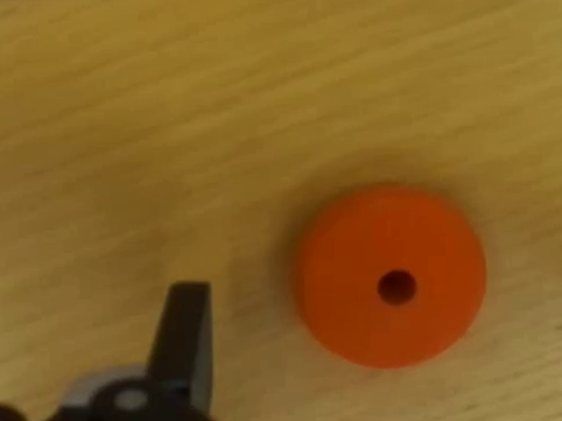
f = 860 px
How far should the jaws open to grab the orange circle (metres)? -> Roughly 0.037m
